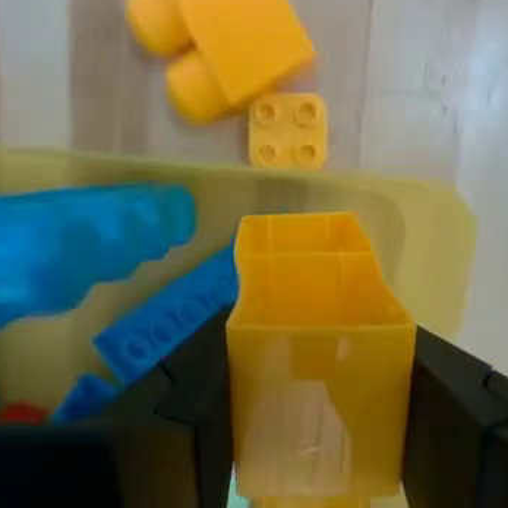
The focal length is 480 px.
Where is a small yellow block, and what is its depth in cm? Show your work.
Location: (286, 113)
Edge pixels: (249, 131), (327, 131)
Apparent span = 327 - 249 = 78 px
Real span ≈ 3.2 cm
Distance = focal length * real span / apparent span = 480 * 3.2 / 78 = 19.7 cm
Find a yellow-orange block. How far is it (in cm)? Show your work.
Location: (341, 330)
Edge pixels: (229, 357), (412, 357)
Apparent span = 412 - 229 = 183 px
Real span ≈ 3.1 cm
Distance = focal length * real span / apparent span = 480 * 3.1 / 183 = 8.1 cm
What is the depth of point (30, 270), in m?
0.11
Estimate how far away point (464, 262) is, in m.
0.22
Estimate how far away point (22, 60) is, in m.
0.22
